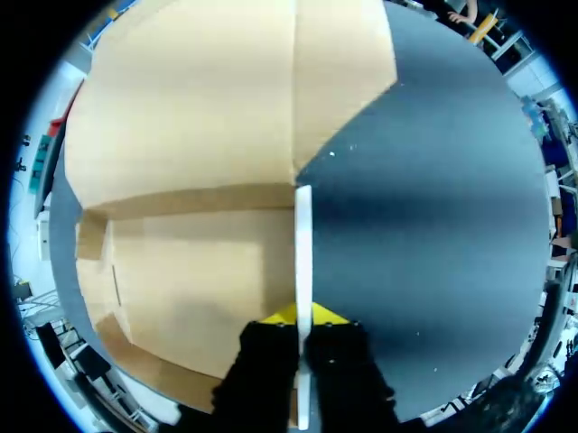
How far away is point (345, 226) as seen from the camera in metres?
0.10

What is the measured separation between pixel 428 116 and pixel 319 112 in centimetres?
9.6

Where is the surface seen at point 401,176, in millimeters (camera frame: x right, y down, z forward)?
(64, -36, 107)

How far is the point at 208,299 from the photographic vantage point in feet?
0.38

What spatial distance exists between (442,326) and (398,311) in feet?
0.18

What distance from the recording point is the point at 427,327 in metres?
0.11

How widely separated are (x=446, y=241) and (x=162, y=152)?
0.24 m

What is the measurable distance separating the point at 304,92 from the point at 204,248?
0.439ft

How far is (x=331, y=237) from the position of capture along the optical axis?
0.11m

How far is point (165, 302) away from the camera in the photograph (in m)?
0.12

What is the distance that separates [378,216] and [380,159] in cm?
4.0

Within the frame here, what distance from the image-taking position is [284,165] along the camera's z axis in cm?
11.3

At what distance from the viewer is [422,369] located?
11.3 centimetres

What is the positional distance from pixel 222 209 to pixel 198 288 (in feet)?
0.19

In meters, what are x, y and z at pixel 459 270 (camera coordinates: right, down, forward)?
(0.126, 0.031, 0.111)

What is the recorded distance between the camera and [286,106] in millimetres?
113

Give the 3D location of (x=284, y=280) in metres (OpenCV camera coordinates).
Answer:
(-0.011, 0.030, 0.113)

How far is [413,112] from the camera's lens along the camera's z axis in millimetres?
111
